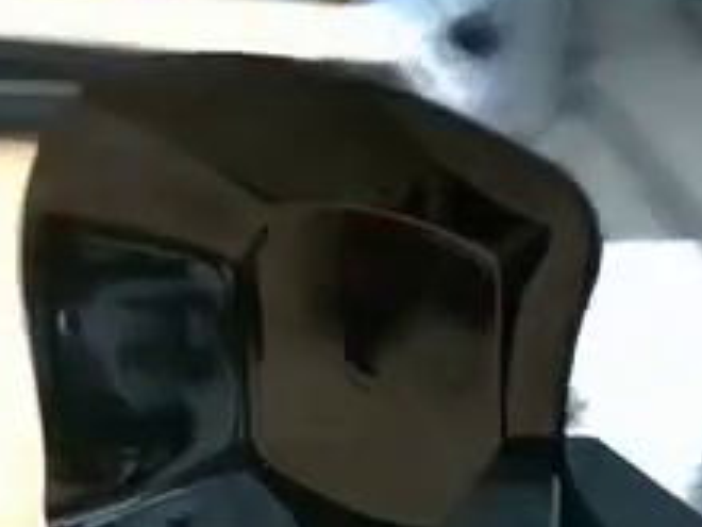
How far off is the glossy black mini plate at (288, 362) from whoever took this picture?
14.7 cm, roughly.
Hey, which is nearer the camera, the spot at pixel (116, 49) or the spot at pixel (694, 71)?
The spot at pixel (116, 49) is closer to the camera.
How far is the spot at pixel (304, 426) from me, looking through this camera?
Roughly 14.8 cm.
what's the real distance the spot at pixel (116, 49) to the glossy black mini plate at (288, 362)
My estimate is 54.1 cm.
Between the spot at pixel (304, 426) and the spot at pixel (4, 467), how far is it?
Roughly 29.8 cm in a straight line.
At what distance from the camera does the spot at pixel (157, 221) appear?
Maybe 14.9 cm.
